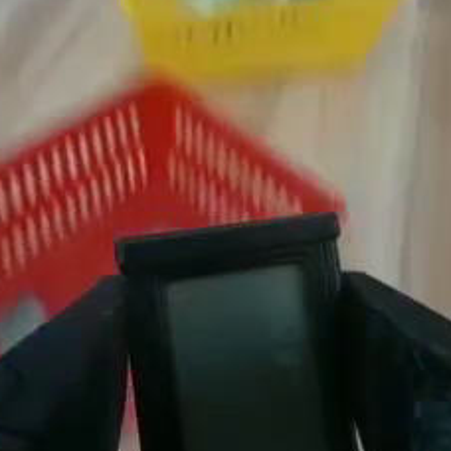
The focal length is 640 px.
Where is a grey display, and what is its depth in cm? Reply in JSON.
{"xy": [240, 364], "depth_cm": 9.2}
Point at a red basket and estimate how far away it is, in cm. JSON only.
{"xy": [97, 228], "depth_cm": 29.6}
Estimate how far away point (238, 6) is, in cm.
32.5
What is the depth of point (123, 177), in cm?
30.1
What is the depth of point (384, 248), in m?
0.292
